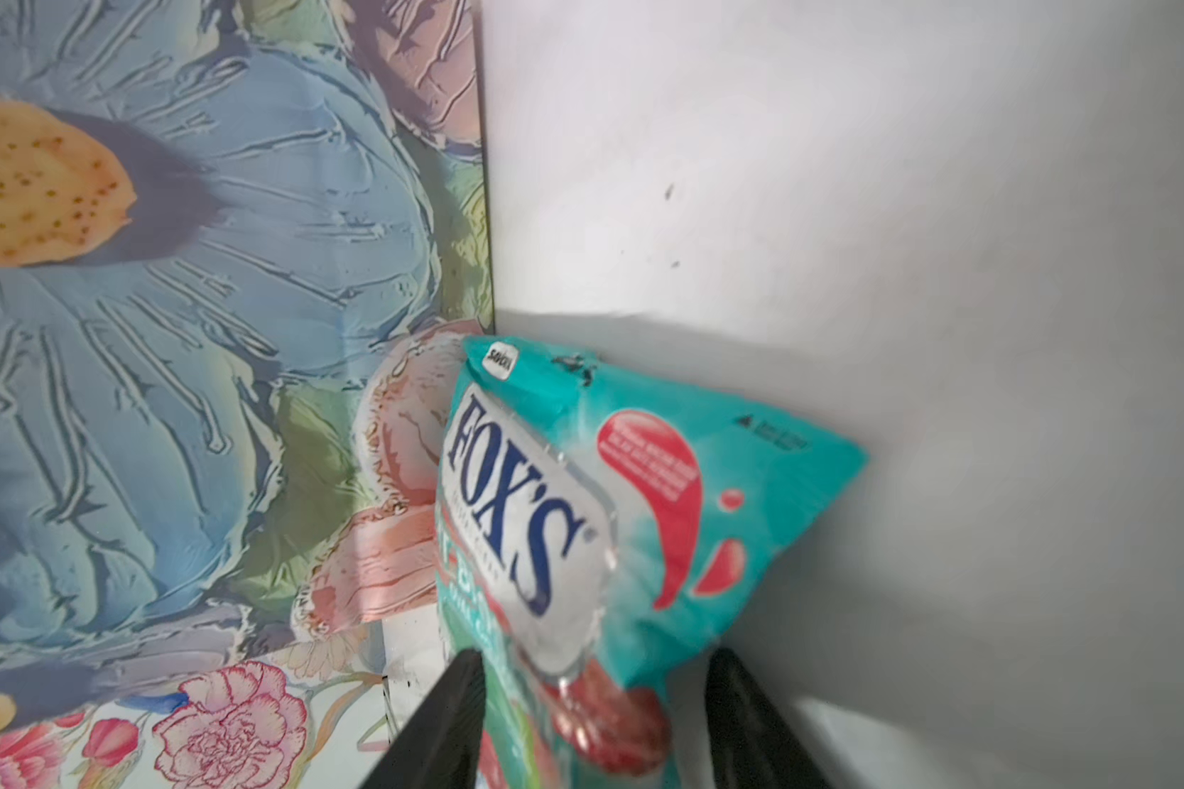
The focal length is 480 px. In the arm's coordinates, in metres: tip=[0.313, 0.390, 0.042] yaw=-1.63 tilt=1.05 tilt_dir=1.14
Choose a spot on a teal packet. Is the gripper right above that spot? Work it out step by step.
Teal packet: at (629, 489)
Spot straight below the gripper: (584, 675)
Offset right in the picture ≈ 0.012 m
Offset up in the picture ≈ 0.039 m
Picture right, in the arm's axes = (cos(yaw), sin(yaw)) = (cos(-1.63), sin(-1.63)) = (-0.059, -0.998)
Picture up, in the arm's axes = (-sin(yaw), cos(yaw)) = (0.998, -0.059)
Move = offset right × picture right + offset up × picture up = 0.012 × (-0.059, -0.998) + 0.039 × (0.998, -0.059) = (0.038, -0.014) m
New position = tip + move = (0.313, 0.390) + (0.038, -0.014) = (0.351, 0.376) m
Length of the move = √(0.038² + (-0.014)²) = 0.040 m
Lined up (within 0.02 m)? 0.040 ≥ 0.02, so no
